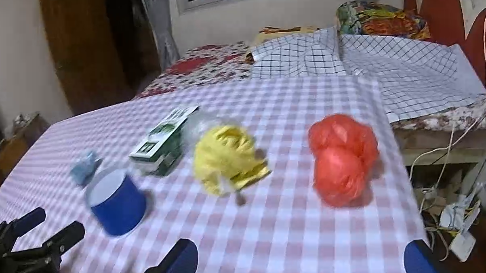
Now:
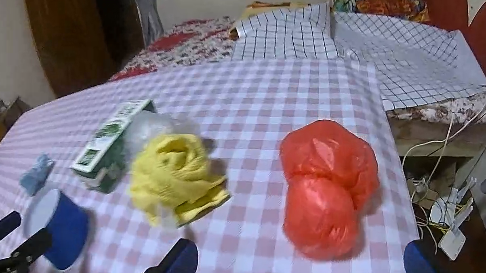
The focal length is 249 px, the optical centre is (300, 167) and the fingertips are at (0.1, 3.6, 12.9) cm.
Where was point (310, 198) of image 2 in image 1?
[331, 160]
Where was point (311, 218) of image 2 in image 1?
[333, 173]
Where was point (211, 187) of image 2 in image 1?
[257, 165]
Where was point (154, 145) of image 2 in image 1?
[213, 133]
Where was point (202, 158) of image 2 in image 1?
[250, 143]
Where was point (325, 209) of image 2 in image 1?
[342, 166]
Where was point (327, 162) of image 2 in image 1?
[342, 138]
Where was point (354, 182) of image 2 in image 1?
[361, 150]
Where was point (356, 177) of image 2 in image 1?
[362, 145]
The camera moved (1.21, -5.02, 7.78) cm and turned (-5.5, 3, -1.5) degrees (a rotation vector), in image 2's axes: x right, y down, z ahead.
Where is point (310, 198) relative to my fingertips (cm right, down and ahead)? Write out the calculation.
Match in image 1: (331, 160)
Lens distortion: small
With the camera's turn undone = (331, 160) rotated by (5.5, -3, 1.5) degrees = (318, 137)
Parallax in y = 137 - 198 = -61 px
Pixels from centre = 137 - 167 = -30 px
Depth = (focal length · move down - pixels from centre · move ahead) / parallax = (249 · (-5.02) - (-30) · 7.78) / (-61) = (-1249.98 - (-233.4)) / (-61) = -1016.58 / (-61) = 16.7 cm
Right of the camera = (x - centre x) · depth / focal length = (310 - 300) · 16.7 / 249 = 0.7 cm
Down from the camera = (y - centre y) · depth / focal length = (198 - 167) · 16.7 / 249 = 2.1 cm
Offset = (right, down, depth) - fingertips = (0.7, 2.1, 16.7) - (0.1, 3.6, 12.9) = (0.6, -1.5, 3.8) cm
Between the fingers? no
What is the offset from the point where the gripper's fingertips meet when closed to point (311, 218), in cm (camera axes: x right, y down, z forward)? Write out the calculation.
Match in image 1: (333, 173)
Lens distortion: small
With the camera's turn undone = (333, 173) rotated by (5.5, -3, 1.5) degrees = (320, 150)
Parallax in y = 150 - 218 = -68 px
Pixels from centre = 150 - 167 = -17 px
Depth = (focal length · move down - pixels from centre · move ahead) / parallax = (249 · (-5.02) - (-17) · 7.78) / (-68) = (-1249.98 - (-132.26)) / (-68) = -1117.72 / (-68) = 16.4 cm
Right of the camera = (x - centre x) · depth / focal length = (311 - 300) · 16.4 / 249 = 0.7 cm
Down from the camera = (y - centre y) · depth / focal length = (218 - 167) · 16.4 / 249 = 3.4 cm
Offset = (right, down, depth) - fingertips = (0.7, 3.4, 16.4) - (0.1, 3.6, 12.9) = (0.6, -0.2, 3.5) cm
Between the fingers? no
